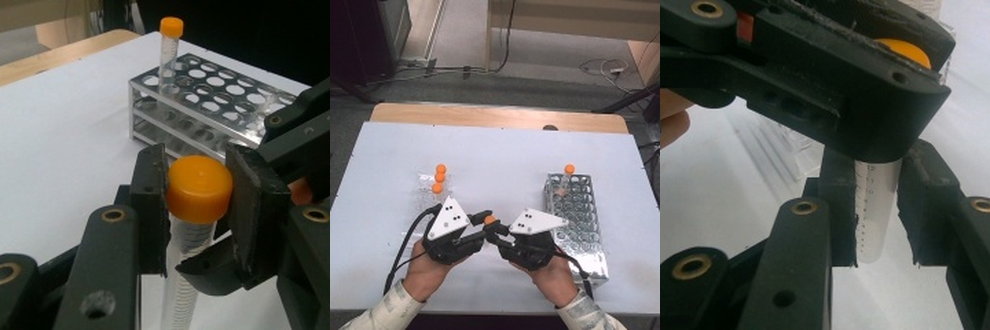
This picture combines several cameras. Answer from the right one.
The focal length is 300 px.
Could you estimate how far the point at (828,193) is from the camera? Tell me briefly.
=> Around 3.5 inches.
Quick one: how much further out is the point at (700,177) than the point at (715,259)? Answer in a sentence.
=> The point at (700,177) sits 7.2 inches further back.
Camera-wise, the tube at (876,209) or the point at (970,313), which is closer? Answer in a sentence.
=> It looks like the point at (970,313) is nearer.
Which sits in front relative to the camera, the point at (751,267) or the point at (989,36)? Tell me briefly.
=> Closer: the point at (751,267)
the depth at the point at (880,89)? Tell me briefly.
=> Around 1.9 inches.
